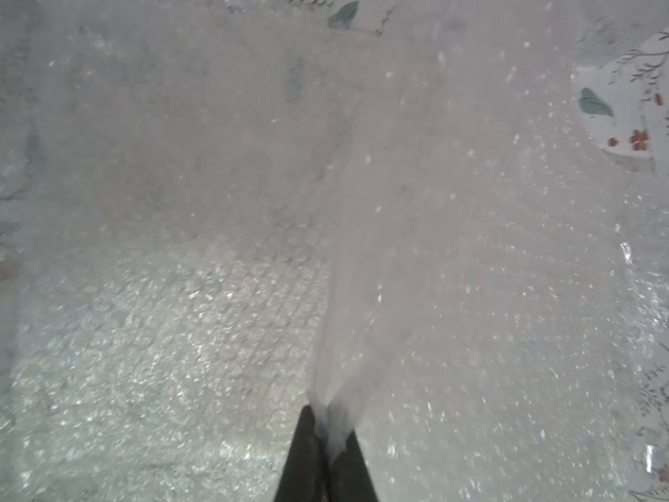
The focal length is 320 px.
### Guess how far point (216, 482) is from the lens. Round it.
20 centimeters

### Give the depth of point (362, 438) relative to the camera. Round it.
21 centimeters

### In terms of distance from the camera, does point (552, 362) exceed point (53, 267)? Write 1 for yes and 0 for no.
1

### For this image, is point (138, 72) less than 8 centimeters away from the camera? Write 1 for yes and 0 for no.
0

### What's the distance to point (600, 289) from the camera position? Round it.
24 centimeters

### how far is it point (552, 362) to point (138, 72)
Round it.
32 centimeters

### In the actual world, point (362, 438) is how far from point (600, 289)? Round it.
19 centimeters

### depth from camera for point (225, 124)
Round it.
20 centimeters

